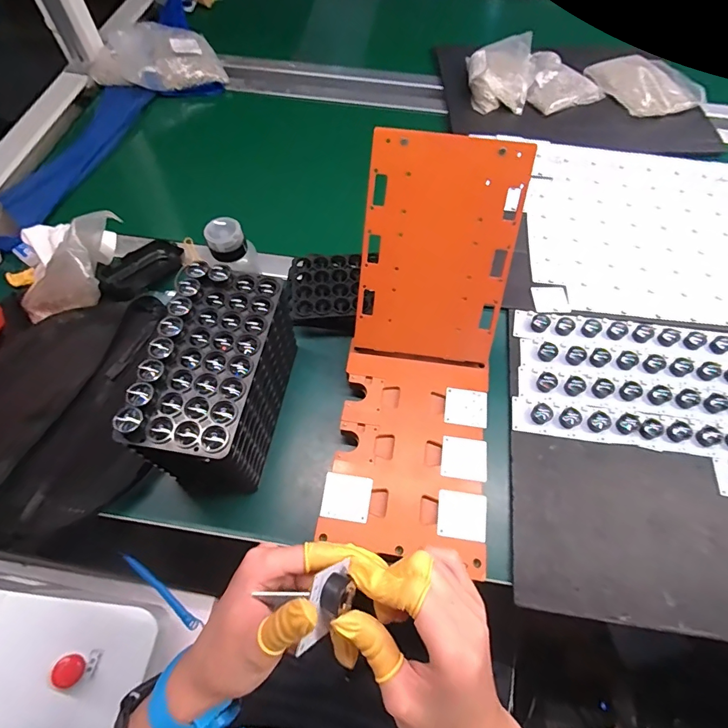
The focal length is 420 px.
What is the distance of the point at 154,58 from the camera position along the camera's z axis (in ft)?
2.704

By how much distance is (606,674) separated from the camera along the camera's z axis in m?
0.811

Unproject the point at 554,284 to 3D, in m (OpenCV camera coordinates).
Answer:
(0.274, -0.115, 0.607)

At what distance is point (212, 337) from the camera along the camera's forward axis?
40.6 centimetres

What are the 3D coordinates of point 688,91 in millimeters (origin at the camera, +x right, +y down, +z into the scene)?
(613, -514, 796)

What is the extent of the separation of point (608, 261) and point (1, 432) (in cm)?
79.5

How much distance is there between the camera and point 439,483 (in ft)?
1.448

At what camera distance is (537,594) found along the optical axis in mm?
418

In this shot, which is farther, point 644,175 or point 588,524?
point 644,175

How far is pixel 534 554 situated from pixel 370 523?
173mm

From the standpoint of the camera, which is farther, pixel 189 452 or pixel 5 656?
pixel 5 656

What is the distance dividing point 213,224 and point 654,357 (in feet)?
1.875

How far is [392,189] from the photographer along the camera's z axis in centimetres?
43.7

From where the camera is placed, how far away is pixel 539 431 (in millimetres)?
500

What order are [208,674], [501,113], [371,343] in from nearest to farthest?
[208,674] < [371,343] < [501,113]

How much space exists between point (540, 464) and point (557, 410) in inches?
2.92

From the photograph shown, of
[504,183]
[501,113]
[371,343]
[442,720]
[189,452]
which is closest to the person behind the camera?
[442,720]

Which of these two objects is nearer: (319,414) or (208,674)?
(208,674)

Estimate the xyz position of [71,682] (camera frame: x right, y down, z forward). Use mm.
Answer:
(-303, 330, 437)

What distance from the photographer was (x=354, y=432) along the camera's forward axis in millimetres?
471

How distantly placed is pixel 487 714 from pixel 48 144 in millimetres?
1022

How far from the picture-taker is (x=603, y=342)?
21.86 inches

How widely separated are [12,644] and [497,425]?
56.6cm
